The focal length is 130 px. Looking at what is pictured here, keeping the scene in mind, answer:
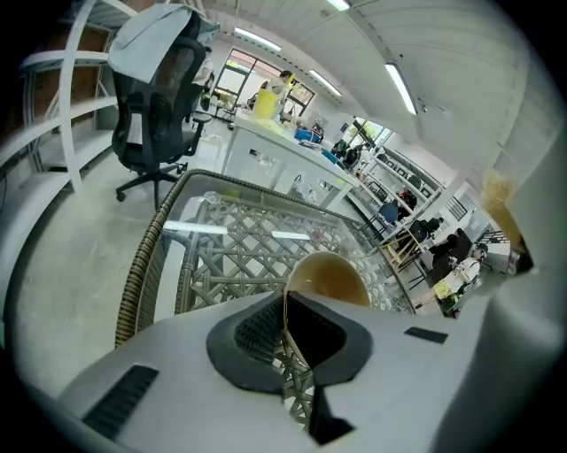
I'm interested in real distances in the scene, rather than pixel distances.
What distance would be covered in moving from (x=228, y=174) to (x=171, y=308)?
1.347 feet

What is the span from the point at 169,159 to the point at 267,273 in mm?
872

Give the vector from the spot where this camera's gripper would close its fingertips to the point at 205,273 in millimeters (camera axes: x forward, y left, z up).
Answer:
(38, 106, -7)

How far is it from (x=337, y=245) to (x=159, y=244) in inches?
14.27

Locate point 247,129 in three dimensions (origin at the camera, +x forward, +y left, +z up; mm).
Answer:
(317, 101, 268)

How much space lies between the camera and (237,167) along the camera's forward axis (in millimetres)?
406

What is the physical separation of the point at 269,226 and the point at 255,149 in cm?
27.0

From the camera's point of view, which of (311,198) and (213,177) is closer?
(213,177)

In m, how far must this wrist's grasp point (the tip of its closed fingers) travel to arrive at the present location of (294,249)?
0.142

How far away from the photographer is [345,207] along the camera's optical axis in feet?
10.052

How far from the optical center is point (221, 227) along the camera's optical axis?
0.201m

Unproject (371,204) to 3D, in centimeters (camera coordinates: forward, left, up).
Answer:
(373.2, -276.1, 65.4)

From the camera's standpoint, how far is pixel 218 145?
2101 mm

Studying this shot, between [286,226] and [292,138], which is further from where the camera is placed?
[292,138]

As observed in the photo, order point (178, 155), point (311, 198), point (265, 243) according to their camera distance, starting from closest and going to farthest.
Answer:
point (265, 243), point (178, 155), point (311, 198)

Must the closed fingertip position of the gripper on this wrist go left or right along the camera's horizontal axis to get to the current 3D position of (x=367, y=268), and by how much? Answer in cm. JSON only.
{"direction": "right", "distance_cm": 22.9}

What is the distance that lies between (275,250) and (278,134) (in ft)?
1.129

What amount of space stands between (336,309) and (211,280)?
5.71 inches

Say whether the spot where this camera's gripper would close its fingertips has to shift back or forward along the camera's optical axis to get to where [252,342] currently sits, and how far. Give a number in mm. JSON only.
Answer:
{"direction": "back", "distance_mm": 44}

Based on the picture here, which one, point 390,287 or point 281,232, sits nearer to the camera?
point 281,232

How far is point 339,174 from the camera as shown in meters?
0.534

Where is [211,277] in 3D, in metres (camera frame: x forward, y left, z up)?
(0.149, 0.091, -0.065)

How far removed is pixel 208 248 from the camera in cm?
17.0

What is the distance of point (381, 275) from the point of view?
0.347 metres

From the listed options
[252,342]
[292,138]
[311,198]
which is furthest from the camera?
[311,198]

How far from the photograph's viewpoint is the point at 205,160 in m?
1.565

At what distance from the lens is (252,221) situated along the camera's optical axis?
0.244 m
